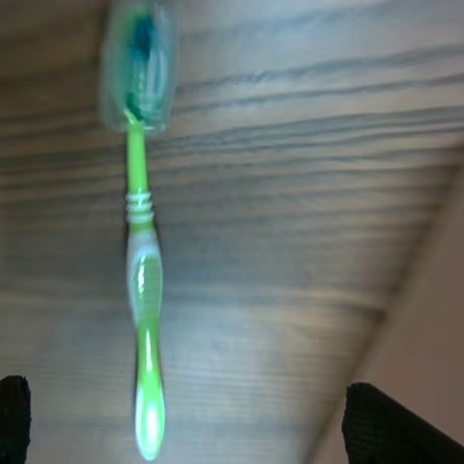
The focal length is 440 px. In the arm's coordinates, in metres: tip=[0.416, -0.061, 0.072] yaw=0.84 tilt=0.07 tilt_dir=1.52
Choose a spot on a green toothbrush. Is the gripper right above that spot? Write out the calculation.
Green toothbrush: pixel (140, 35)
Spot straight below the gripper: (178, 253)
Offset right in the image ~ -0.012 m
Offset up in the image ~ 0.074 m
Image right, in the arm's axes = (cos(yaw), sin(yaw)) = (cos(0.84), sin(0.84)) = (0.667, 0.745)
Image up, in the arm's axes = (-sin(yaw), cos(yaw)) = (-0.745, 0.667)
Move = offset right * image right + offset up * image up = -0.012 * (0.667, 0.745) + 0.074 * (-0.745, 0.667) = (-0.063, 0.040) m
New position = tip + move = (0.416, -0.061) + (-0.063, 0.040) = (0.353, -0.021) m
Length of the move = sqrt((-0.063)**2 + 0.040**2) = 0.075 m
Lined up (within 0.02 m)? 0.075 >= 0.02, so no
